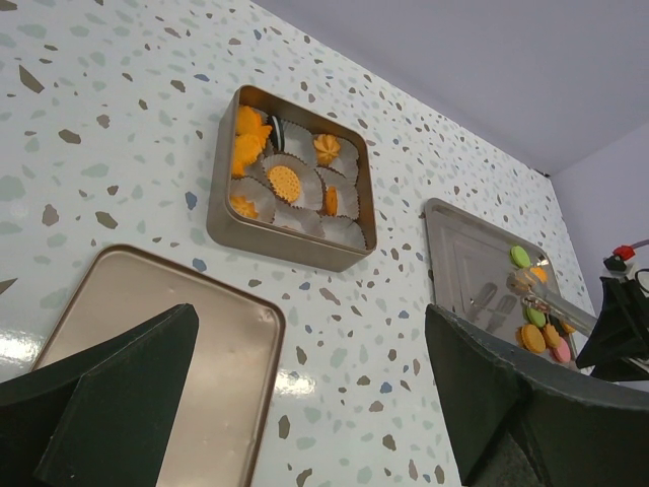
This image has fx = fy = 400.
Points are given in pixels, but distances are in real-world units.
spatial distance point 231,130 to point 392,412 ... 0.36 m.
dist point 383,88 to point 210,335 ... 0.57 m.
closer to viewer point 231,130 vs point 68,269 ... Point 68,269.
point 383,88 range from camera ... 0.73 m.
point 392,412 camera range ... 0.44 m.
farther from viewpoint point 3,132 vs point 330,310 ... Point 330,310.
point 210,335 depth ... 0.36 m.
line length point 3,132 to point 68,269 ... 0.14 m.
